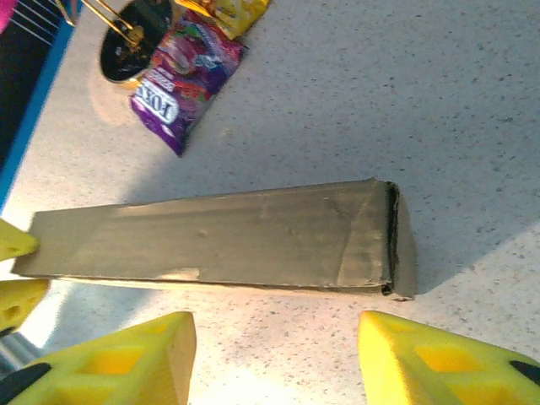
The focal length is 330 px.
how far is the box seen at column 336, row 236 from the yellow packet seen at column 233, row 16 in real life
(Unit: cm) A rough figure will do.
About 37 centimeters.
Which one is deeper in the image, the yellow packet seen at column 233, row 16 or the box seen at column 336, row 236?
The yellow packet.
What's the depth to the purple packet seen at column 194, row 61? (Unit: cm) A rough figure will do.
About 41 centimeters.
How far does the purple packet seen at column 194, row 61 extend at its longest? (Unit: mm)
About 157 millimeters.
